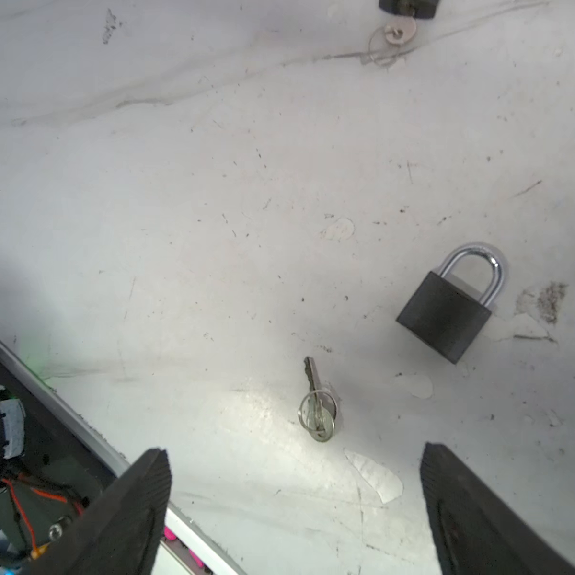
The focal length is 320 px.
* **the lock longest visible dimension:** 0.05 metres
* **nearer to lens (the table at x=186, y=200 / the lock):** the lock
